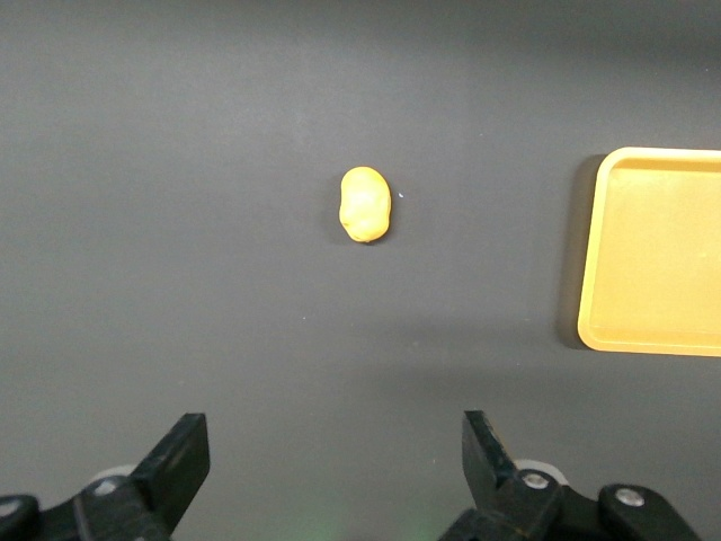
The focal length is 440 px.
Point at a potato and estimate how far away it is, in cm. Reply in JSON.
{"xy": [365, 205], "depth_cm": 53.5}
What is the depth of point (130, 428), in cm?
65.9
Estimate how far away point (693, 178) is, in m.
0.560
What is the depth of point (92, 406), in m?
0.654
